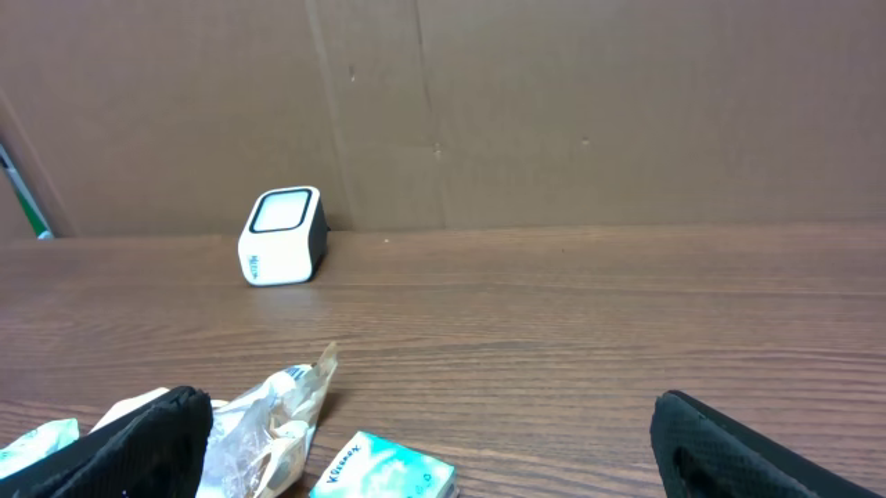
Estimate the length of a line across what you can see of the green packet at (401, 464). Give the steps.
Real size ≈ 7.5 cm
Endpoints: (330, 464), (450, 464)
Size in pixels = 450 - 330 = 120 px
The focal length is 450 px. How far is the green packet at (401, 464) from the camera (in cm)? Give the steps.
Distance from the camera = focal length · real size / size in pixels = 450 · 7.5 / 120 = 28.1 cm
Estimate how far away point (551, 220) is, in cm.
61.5
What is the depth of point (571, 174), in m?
0.581
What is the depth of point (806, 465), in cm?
6.3
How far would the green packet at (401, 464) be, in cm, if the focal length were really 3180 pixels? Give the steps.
Distance from the camera = focal length · real size / size in pixels = 3180 · 7.5 / 120 = 198.8 cm
